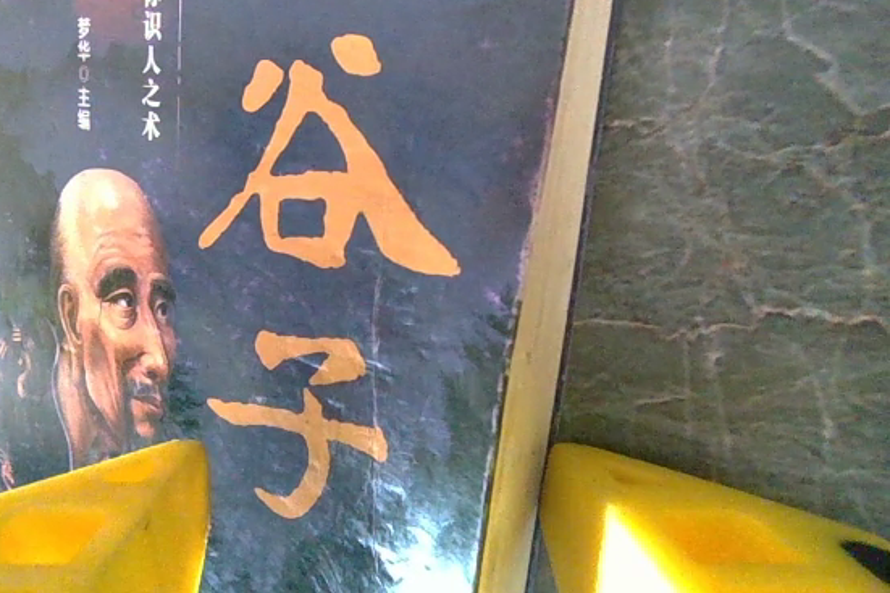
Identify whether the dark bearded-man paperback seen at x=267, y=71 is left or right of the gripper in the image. Left
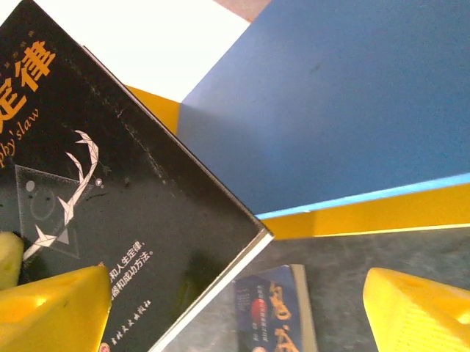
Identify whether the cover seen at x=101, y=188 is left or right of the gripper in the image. Left
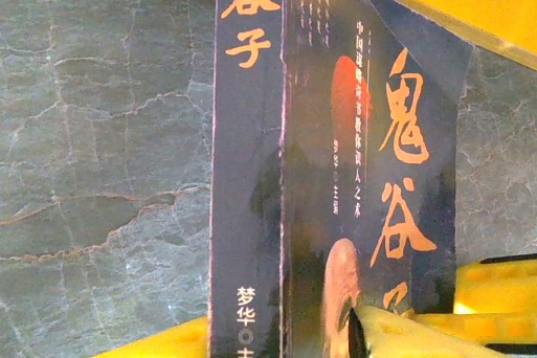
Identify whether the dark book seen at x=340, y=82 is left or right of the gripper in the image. Right
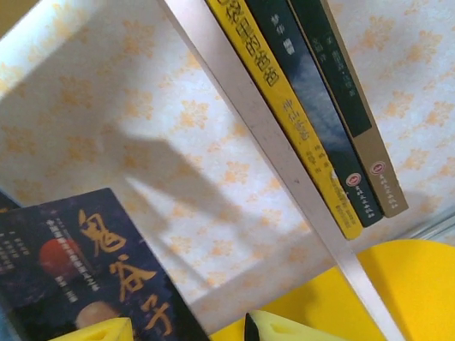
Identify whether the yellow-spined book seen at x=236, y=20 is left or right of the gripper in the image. Right
